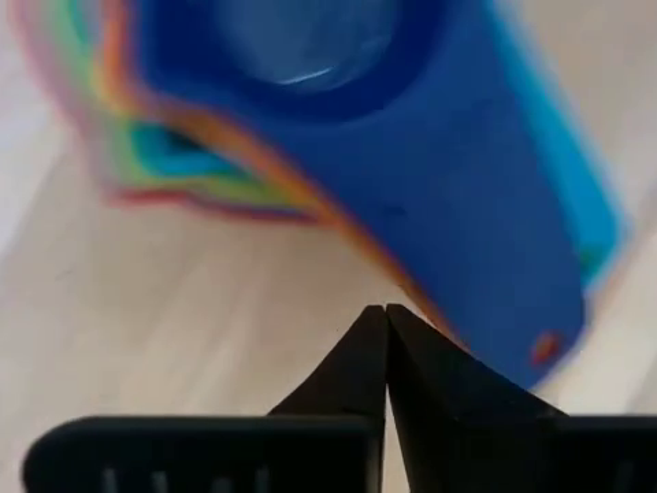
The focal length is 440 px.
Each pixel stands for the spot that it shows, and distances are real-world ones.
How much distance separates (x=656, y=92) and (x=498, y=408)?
0.165m

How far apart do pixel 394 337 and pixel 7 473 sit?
13.5 cm

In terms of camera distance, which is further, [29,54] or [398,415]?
[29,54]

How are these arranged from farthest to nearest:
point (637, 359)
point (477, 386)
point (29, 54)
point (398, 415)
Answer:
1. point (637, 359)
2. point (29, 54)
3. point (398, 415)
4. point (477, 386)

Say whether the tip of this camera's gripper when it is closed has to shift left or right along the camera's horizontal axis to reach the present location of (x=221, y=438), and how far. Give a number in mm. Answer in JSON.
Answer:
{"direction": "left", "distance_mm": 22}

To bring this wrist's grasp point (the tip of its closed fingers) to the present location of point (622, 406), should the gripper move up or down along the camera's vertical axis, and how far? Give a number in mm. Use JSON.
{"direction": "down", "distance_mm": 48}

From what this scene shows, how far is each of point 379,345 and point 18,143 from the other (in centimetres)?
11.5

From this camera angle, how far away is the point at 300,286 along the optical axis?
0.483ft

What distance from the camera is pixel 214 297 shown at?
0.467 feet

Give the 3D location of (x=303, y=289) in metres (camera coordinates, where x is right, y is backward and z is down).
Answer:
(-0.008, -0.148, 0.014)

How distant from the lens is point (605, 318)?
0.174 meters

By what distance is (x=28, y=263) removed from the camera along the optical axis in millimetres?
130

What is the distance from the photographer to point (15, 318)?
0.132 meters

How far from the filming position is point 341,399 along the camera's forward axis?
0.061 m

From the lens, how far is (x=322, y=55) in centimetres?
13.1

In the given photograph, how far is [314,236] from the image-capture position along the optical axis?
14.5 centimetres

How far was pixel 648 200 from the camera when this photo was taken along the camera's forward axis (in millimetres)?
169

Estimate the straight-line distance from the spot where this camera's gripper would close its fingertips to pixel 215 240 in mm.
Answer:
62

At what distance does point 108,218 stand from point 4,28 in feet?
0.181

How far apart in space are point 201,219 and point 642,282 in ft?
0.565

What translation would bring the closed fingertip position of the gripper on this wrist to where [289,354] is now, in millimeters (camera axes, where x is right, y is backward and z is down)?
(-27, -42, 16)

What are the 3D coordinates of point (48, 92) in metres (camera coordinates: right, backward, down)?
(-0.077, -0.124, -0.042)

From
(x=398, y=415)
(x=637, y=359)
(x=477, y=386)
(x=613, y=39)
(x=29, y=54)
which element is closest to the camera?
(x=477, y=386)

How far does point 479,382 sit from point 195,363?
0.343 ft

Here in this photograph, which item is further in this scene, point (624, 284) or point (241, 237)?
point (624, 284)

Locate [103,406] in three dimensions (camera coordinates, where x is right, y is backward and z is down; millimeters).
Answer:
(-71, -141, 50)

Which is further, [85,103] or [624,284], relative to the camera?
[624,284]
